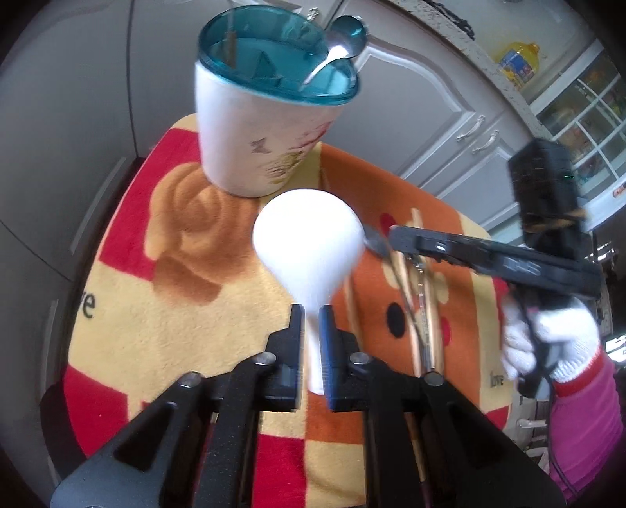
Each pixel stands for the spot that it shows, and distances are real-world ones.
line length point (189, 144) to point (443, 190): 28.4 in.
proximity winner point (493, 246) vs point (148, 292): Point (493, 246).
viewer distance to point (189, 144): 8.0 in.
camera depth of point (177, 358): 5.3 in.
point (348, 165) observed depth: 11.0 in.
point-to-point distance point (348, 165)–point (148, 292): 9.9 in.
